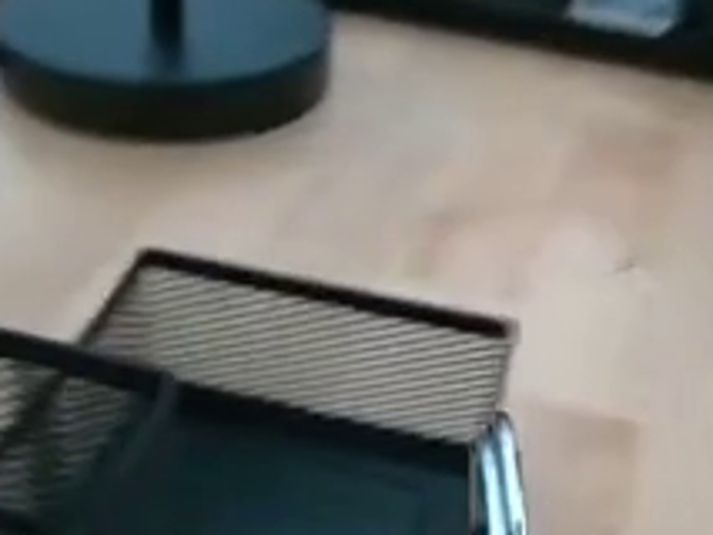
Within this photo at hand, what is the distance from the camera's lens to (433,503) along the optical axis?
0.933 ft

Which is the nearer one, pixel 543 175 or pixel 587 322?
pixel 587 322

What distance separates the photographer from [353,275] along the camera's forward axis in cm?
38.0

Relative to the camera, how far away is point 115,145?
17.45 inches

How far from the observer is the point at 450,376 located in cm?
28.1

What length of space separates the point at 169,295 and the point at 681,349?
0.17m

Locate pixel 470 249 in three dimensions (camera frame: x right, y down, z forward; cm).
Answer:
(4.2, -0.6, 40.0)

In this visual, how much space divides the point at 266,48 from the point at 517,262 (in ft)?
0.50

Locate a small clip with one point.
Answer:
[490,506]

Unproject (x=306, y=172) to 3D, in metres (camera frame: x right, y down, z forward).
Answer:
(-0.020, -0.037, 0.439)

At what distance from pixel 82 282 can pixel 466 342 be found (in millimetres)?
149

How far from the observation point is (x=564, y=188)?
1.459 feet

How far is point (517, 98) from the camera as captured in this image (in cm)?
51.2

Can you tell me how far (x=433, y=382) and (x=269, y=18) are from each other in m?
0.27

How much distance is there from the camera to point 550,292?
38.0 cm

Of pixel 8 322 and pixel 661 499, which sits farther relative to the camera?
pixel 8 322

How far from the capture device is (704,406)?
0.33 meters

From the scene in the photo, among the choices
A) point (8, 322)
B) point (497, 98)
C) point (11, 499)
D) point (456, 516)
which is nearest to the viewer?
point (11, 499)
